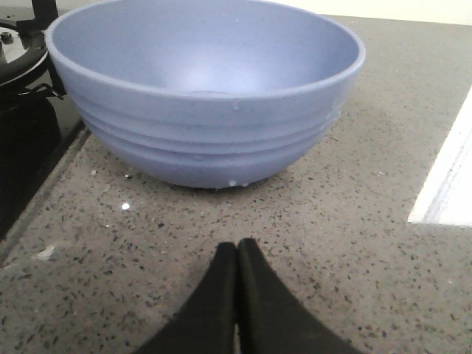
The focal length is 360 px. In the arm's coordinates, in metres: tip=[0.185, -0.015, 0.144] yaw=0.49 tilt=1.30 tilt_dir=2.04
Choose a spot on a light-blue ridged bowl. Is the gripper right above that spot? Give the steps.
Light-blue ridged bowl: at (206, 96)
Where the gripper would land: (236, 325)
Error right in the picture ≈ -0.012 m
Error up in the picture ≈ 0.035 m
Picture right, in the arm's axes = (cos(yaw), sin(yaw)) = (cos(0.49), sin(0.49)) = (0.882, 0.471)
Picture up, in the arm's axes = (-sin(yaw), cos(yaw)) = (-0.471, 0.882)
Move = error right * picture right + error up * picture up = -0.012 * (0.882, 0.471) + 0.035 * (-0.471, 0.882) = (-0.027, 0.025) m
Target = tip + move = (0.185, -0.015) + (-0.027, 0.025) = (0.158, 0.010) m
Distance to move = sqrt((-0.027)^2 + 0.025^2) = 0.037 m
Lined up (within 0.02 m)? 0.037 >= 0.02, so no
